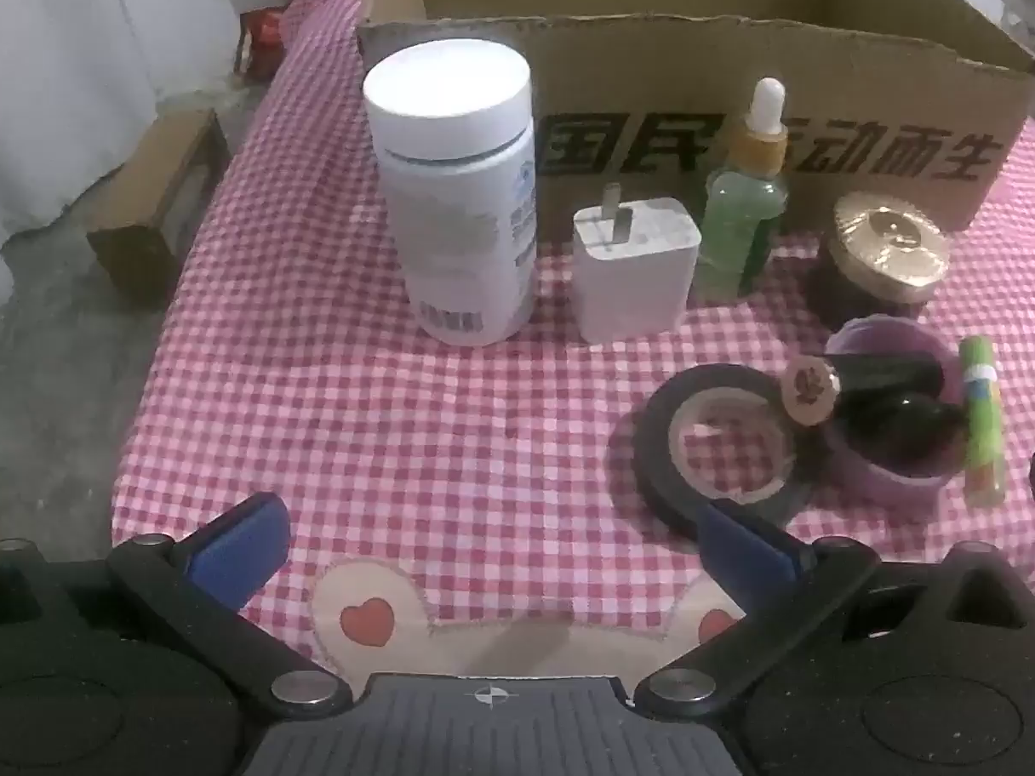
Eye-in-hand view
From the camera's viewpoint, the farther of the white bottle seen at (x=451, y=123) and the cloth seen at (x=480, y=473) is the cloth.
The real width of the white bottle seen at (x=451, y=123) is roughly 48 mm.
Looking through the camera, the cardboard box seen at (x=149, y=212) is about 781 mm away.
